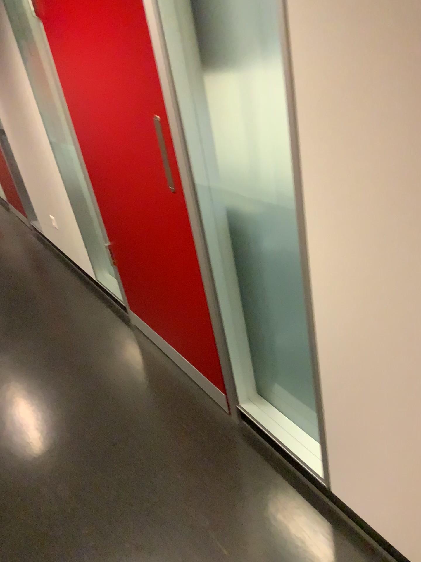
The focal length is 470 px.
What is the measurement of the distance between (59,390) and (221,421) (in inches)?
32.3

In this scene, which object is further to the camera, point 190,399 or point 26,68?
point 26,68

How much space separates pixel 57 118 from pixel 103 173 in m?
0.63

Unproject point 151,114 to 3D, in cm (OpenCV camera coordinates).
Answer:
(-17, -47, 136)

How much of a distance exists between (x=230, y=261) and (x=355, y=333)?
23.5 inches

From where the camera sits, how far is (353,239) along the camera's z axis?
88 centimetres

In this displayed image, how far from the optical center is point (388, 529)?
1182 mm

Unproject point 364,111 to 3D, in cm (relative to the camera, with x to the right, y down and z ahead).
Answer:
(25, -26, 75)

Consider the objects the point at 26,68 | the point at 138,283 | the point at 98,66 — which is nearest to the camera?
the point at 98,66

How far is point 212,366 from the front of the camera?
1800 mm

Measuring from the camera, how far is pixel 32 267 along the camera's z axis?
354cm

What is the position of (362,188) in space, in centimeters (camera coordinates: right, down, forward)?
(27, -15, 82)

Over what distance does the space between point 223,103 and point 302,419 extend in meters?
1.02

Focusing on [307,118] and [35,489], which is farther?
[35,489]

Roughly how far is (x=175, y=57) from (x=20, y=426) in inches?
63.2

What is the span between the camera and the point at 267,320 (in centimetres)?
148

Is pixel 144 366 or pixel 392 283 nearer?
pixel 392 283

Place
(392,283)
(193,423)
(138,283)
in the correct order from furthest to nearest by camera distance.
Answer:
(138,283), (193,423), (392,283)

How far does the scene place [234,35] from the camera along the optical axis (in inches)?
43.2

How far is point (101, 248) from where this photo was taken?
8.74 ft

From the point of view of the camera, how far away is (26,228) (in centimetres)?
445

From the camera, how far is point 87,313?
2.76 m

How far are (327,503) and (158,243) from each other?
104 centimetres
